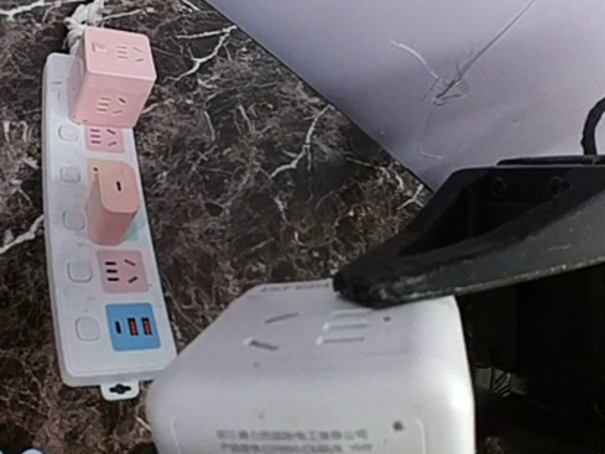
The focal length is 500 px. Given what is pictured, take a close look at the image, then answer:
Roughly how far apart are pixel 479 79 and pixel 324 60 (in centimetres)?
23.0

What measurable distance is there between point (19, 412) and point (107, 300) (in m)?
0.097

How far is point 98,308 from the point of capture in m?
0.312

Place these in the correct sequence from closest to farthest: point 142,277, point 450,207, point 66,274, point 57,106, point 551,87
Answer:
point 450,207, point 66,274, point 142,277, point 57,106, point 551,87

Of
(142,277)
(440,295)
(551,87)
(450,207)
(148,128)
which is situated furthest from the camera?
(551,87)

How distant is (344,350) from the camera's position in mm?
80

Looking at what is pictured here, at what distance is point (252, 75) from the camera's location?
613 mm

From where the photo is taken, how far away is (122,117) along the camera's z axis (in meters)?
0.398

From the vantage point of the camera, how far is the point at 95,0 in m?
0.485

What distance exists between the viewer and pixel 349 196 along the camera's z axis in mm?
577

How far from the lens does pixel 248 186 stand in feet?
1.629

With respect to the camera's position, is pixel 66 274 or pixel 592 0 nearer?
pixel 66 274

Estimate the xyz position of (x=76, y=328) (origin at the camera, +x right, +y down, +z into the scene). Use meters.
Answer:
(-0.144, 0.066, 0.295)

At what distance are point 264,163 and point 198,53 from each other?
175 mm

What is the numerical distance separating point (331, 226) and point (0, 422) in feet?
1.216

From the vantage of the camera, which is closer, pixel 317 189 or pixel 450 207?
pixel 450 207

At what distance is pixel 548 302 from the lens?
14.6cm

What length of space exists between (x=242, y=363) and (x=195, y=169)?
16.10 inches

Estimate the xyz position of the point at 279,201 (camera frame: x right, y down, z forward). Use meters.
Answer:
(-0.024, -0.026, 0.509)

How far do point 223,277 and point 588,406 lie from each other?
0.327 m

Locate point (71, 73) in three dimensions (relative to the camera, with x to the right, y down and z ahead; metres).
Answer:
(-0.200, -0.129, 0.388)

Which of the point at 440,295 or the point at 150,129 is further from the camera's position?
the point at 150,129

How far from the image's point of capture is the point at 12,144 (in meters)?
0.371
